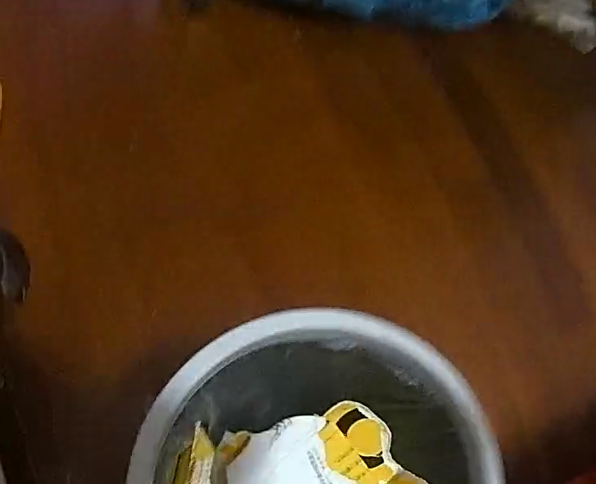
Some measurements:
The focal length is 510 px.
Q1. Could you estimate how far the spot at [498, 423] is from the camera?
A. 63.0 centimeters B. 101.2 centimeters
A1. A

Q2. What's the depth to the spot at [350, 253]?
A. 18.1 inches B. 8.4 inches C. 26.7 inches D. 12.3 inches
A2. C

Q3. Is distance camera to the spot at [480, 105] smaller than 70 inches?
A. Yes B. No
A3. A

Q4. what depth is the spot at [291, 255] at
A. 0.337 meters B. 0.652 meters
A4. B

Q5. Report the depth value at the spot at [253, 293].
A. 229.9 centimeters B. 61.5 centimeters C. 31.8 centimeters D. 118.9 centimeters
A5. B

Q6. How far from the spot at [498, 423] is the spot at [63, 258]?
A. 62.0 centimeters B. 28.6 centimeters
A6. A

